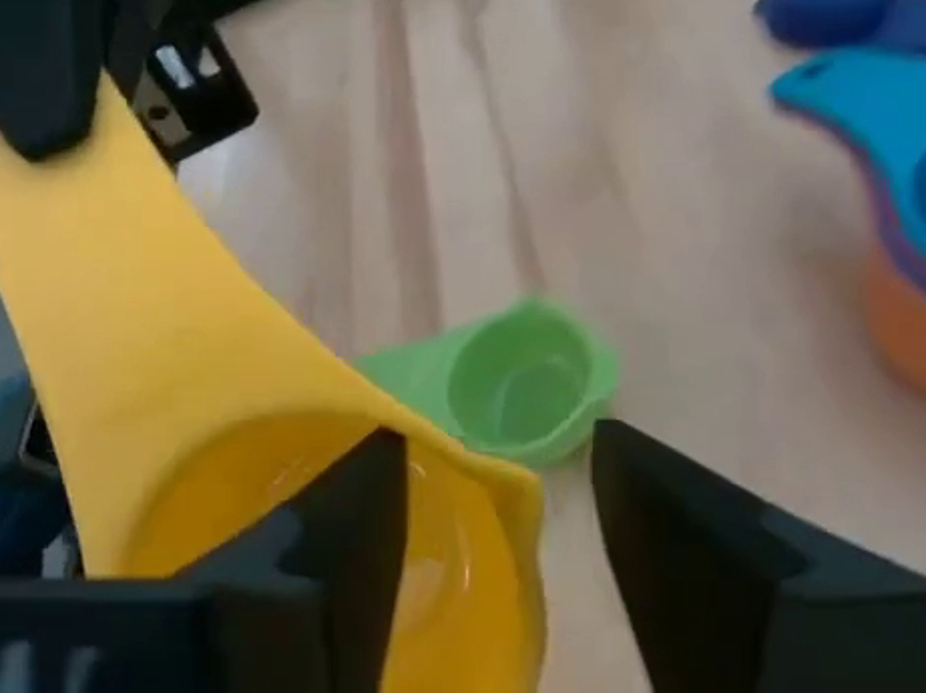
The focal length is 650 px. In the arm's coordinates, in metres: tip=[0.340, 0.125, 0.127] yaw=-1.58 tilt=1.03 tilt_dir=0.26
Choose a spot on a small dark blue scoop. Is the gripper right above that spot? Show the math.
Small dark blue scoop: pixel (830, 9)
Where the gripper would land: (511, 460)
Error right in the image ~ 0.131 m
Error up in the image ~ 0.240 m
Image right, in the arm's axes = (cos(yaw), sin(yaw)) = (cos(-1.58), sin(-1.58)) = (-0.009, -1.000)
Image up, in the arm's axes = (-sin(yaw), cos(yaw)) = (1.000, -0.009)
Move = error right * image right + error up * image up = 0.131 * (-0.009, -1.000) + 0.240 * (1.000, -0.009) = (0.239, -0.133) m
Target = tip + move = (0.340, 0.125) + (0.239, -0.133) = (0.579, -0.008) m
Distance to move = sqrt(0.239**2 + (-0.133)**2) = 0.274 m
Lined up (within 0.02 m)? 0.274 >= 0.02, so no
